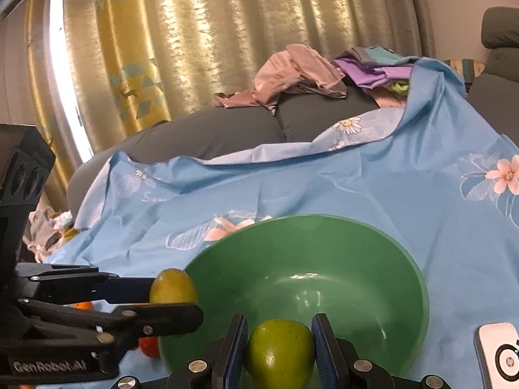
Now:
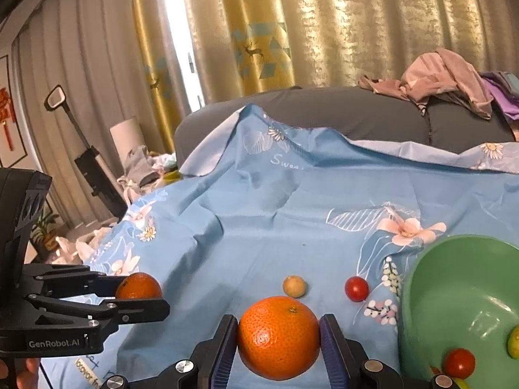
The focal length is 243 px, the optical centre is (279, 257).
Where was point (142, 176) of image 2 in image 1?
[46, 239]
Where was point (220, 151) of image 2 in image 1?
[102, 201]
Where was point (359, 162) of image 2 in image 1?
[219, 178]
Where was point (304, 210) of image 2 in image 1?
[150, 241]
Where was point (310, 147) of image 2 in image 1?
[169, 178]
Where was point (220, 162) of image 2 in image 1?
[103, 211]
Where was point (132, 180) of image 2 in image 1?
[39, 244]
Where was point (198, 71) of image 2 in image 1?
[84, 124]
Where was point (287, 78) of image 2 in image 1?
[162, 112]
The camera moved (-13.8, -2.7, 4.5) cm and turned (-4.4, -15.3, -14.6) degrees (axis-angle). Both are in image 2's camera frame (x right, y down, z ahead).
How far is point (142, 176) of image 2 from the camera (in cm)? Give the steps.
Match in image 1: (46, 239)
Lens distortion: too large to triangulate
Depth ≈ 68.7 cm
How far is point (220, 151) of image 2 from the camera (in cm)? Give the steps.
Match in image 1: (102, 201)
Lens distortion: too large to triangulate
Depth ≈ 64.6 cm
